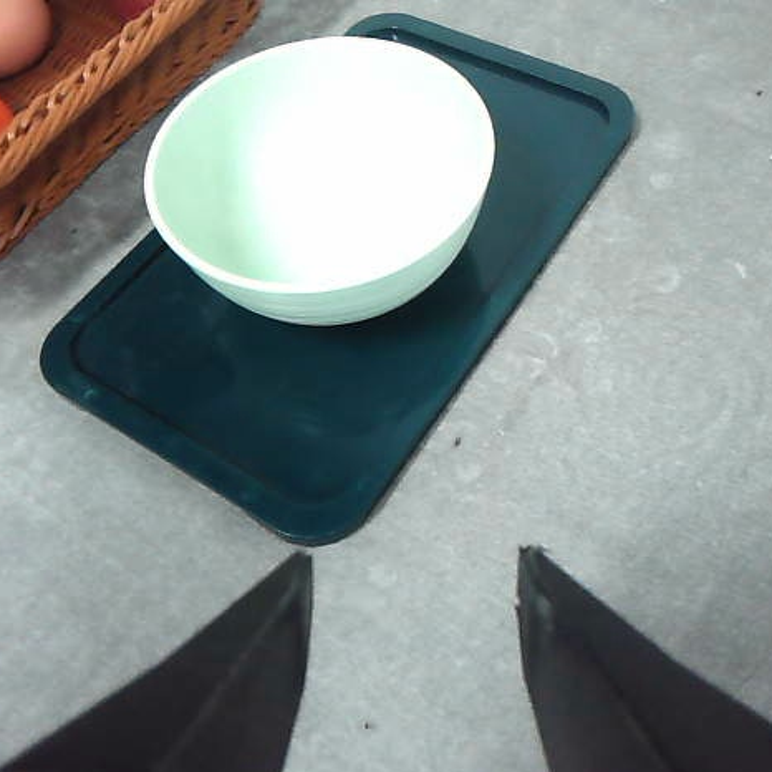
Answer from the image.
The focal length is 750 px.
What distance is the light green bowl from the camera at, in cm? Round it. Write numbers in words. thirty-four centimetres
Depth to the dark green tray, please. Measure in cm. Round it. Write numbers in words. thirty centimetres
